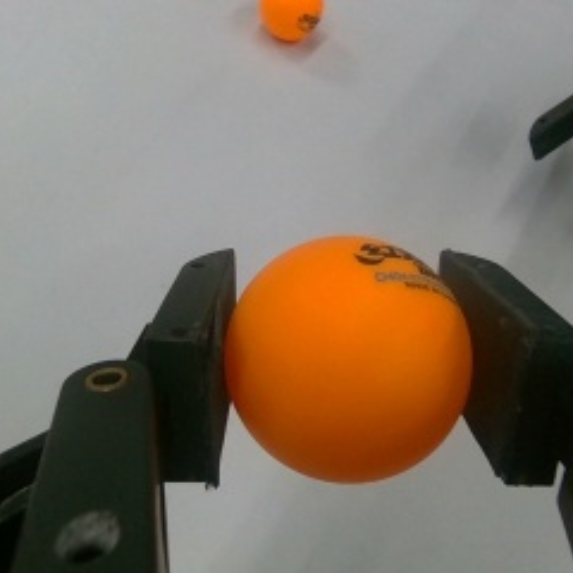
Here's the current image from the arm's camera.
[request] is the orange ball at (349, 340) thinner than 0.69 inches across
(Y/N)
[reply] N
